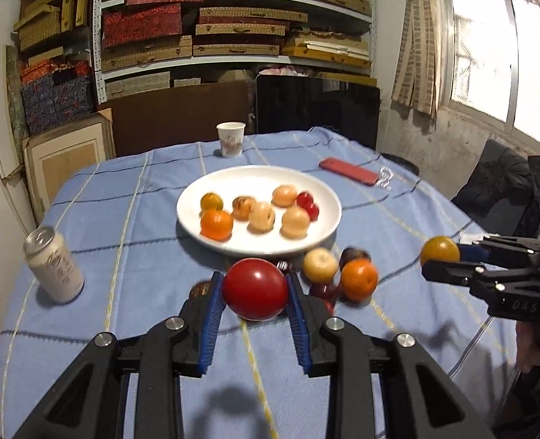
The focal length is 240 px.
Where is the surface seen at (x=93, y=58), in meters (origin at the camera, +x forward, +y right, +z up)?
(0.819, -0.960, 0.910)

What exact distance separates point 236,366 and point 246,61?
1486 mm

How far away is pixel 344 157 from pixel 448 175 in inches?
46.36

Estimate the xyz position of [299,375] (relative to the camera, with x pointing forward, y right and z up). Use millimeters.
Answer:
(189, 30, -146)

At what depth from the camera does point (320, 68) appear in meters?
1.420

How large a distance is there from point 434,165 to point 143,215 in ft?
5.668

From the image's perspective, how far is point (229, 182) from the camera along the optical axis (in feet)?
1.475

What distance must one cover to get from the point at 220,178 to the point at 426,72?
149.7cm

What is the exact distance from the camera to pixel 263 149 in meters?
0.658

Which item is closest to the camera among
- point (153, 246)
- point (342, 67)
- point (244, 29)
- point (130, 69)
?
point (153, 246)

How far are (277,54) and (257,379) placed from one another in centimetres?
157.7

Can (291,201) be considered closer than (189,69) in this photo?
Yes

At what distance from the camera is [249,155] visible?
2.024 ft

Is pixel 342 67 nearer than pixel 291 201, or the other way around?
pixel 291 201

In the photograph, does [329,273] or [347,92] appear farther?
[347,92]

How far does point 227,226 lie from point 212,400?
0.215m

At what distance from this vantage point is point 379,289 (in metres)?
0.278

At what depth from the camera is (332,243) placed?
0.348 metres

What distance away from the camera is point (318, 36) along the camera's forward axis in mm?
1313

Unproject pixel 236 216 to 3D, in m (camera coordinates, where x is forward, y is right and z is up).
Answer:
(0.370, -0.052, 0.005)

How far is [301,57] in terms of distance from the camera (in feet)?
4.202

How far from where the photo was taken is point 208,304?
91 mm

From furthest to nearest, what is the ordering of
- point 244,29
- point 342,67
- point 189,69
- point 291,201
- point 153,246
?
point 342,67
point 189,69
point 244,29
point 291,201
point 153,246
